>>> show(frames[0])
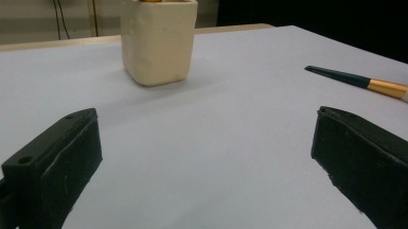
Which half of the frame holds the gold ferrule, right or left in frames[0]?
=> Right.
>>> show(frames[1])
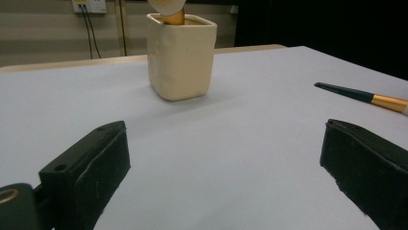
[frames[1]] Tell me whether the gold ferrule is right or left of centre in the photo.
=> Right.
